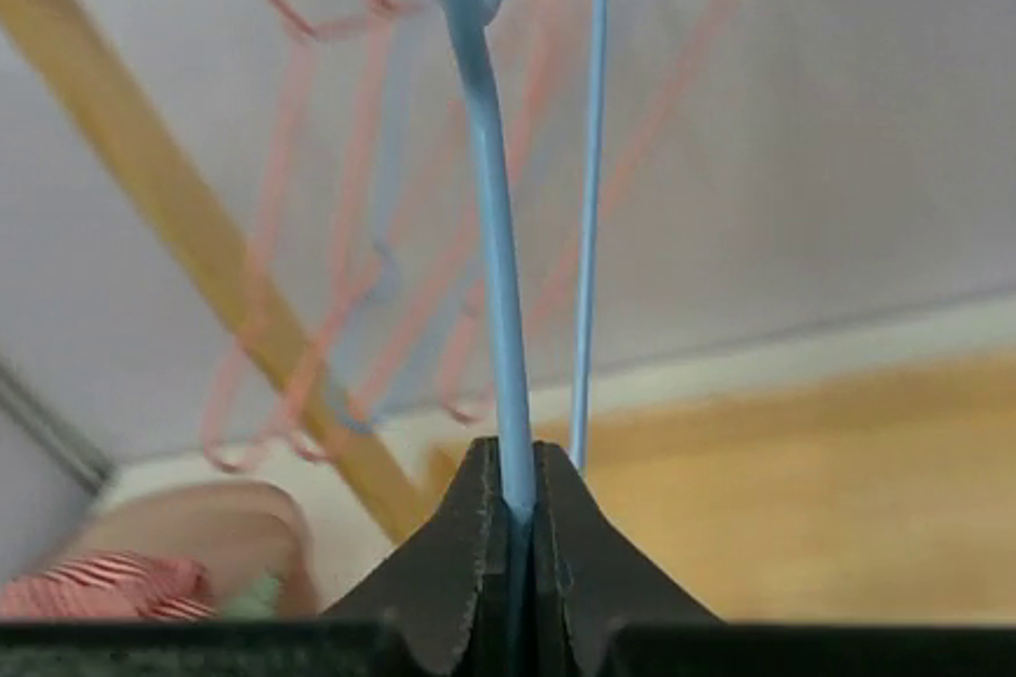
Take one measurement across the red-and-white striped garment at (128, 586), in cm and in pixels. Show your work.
Actual size ≈ 18.4 cm
Endpoints: (3, 586), (209, 586)
Size in pixels = 209 − 3 = 206 px
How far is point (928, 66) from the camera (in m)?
0.665
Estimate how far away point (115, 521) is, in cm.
85.6
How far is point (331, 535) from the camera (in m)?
0.889
